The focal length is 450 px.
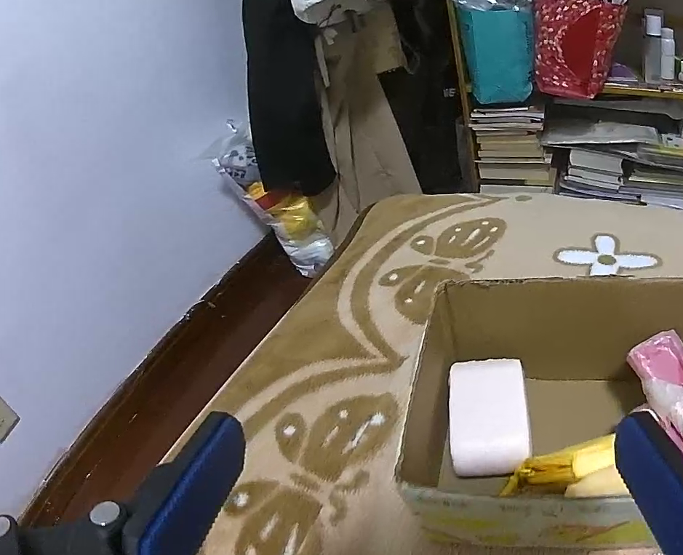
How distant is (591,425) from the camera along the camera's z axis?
0.932 ft

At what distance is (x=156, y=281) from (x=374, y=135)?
0.69m

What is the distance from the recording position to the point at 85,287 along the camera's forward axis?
0.96 m

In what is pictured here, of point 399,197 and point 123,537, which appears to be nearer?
point 123,537

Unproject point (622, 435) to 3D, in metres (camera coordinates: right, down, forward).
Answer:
(0.068, 0.040, 0.089)

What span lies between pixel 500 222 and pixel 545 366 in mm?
268

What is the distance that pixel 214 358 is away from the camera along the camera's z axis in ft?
4.09

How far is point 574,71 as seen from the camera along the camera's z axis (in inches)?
32.85

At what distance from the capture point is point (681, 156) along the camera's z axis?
34.42 inches

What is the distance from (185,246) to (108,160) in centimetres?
33.0

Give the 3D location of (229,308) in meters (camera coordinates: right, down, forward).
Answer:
(-0.341, 0.089, 1.329)

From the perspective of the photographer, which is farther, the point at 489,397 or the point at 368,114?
the point at 368,114

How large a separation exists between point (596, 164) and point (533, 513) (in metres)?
1.09

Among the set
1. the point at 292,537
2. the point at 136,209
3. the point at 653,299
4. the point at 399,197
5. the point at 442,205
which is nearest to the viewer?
the point at 653,299

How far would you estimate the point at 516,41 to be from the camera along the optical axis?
2.847ft

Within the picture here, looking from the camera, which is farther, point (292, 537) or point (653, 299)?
point (292, 537)

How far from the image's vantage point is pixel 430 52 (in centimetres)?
113.6

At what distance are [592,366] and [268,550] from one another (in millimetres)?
288

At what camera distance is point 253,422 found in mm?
402

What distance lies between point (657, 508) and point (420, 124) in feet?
3.96

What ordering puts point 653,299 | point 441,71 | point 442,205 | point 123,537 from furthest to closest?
point 441,71 → point 442,205 → point 653,299 → point 123,537

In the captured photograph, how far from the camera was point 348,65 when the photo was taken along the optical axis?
3.361ft

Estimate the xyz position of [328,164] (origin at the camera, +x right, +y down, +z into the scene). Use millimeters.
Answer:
(-40, -294, 1147)
